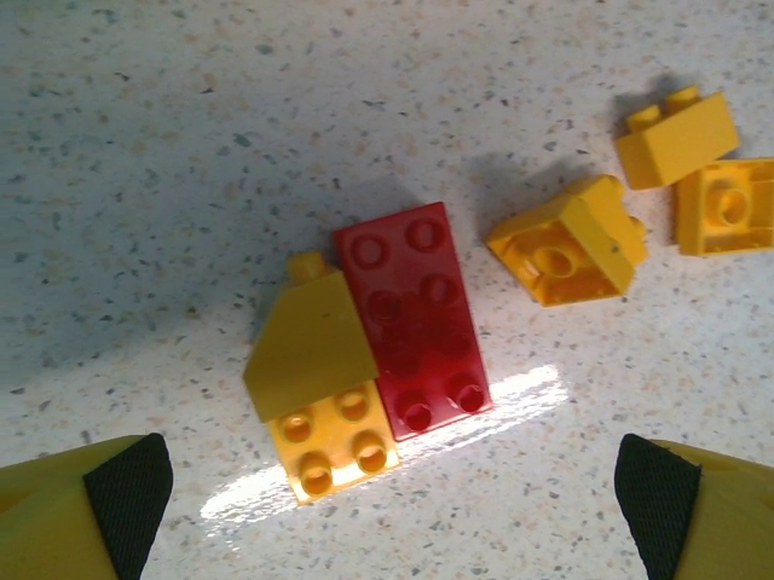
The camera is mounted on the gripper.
Would the hand remain short of the red brick located at column 414, row 317 following a 2 centimetres forward move along its axis?
(a) Yes
(b) No
-> (a) Yes
Quick one: lateral offset from the jaws to the yellow brick located at column 321, row 387? [cm]
-> 1.8 centimetres left.
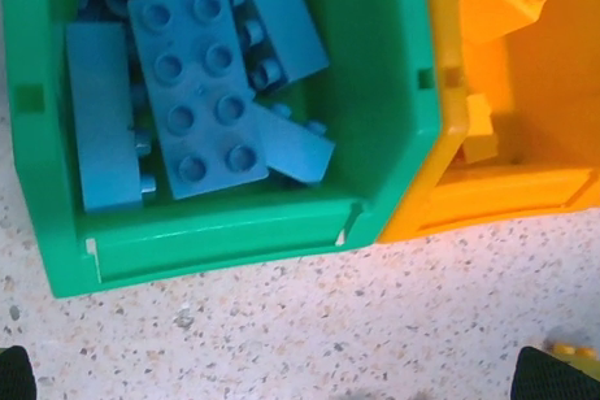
Would the hand remain short of the green tray located at column 201, row 250 following a 5 centimetres forward move along its axis?
(a) Yes
(b) No
-> (a) Yes
Quick one: lateral offset from the jaws to the green tray located at column 201, row 250?
(a) 2.5 centimetres right
(b) 2.5 centimetres left
-> (b) 2.5 centimetres left
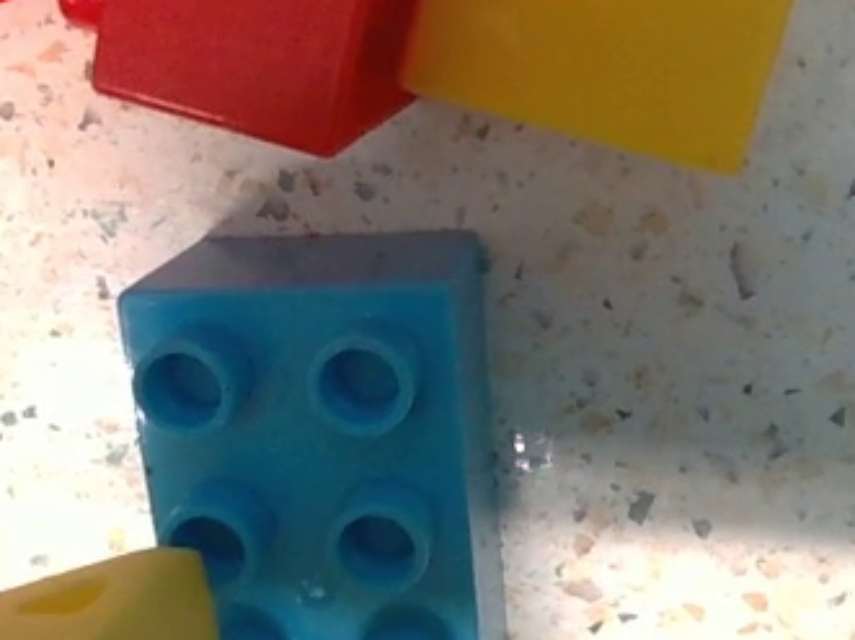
Quick one: lateral offset from the jaws to the blue lego located at column 319, row 550?
(a) 2.5 centimetres left
(b) 2.5 centimetres right
-> (a) 2.5 centimetres left
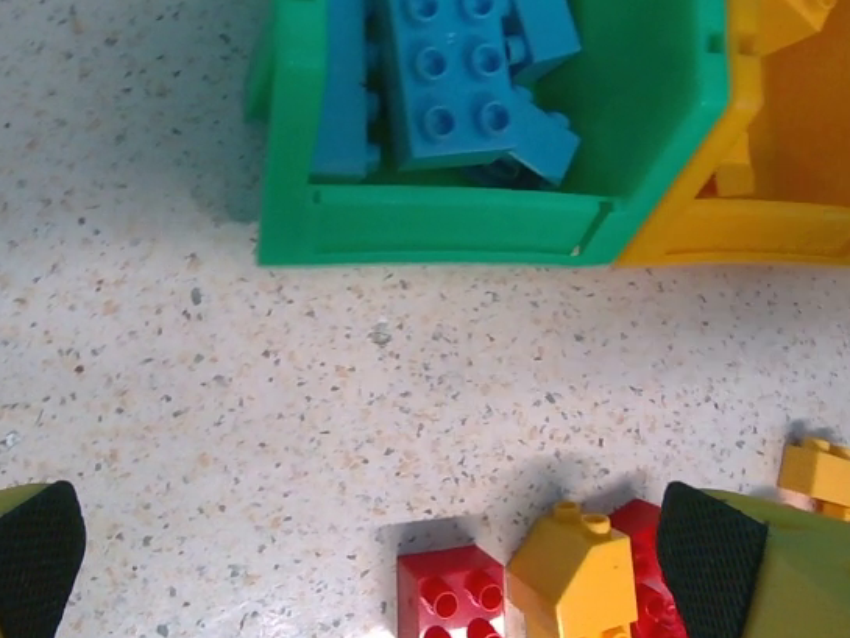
Quick one: lateral offset from the jaws to the green rectangular plastic tray located at column 440, row 222? [cm]
-> 2.0 centimetres right.
